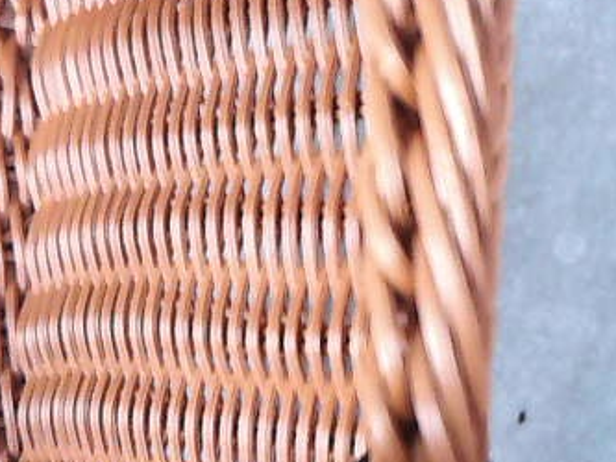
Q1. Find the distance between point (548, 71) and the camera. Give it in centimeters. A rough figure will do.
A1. I'd estimate 29 centimeters.

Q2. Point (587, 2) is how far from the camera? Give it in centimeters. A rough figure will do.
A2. Approximately 29 centimeters.

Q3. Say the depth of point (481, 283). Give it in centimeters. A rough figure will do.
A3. Its depth is about 9 centimeters.

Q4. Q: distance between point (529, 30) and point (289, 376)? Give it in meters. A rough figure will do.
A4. They're about 0.17 meters apart.

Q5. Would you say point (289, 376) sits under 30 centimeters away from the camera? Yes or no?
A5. yes

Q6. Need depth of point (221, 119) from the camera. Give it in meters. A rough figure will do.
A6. Roughly 0.21 meters.

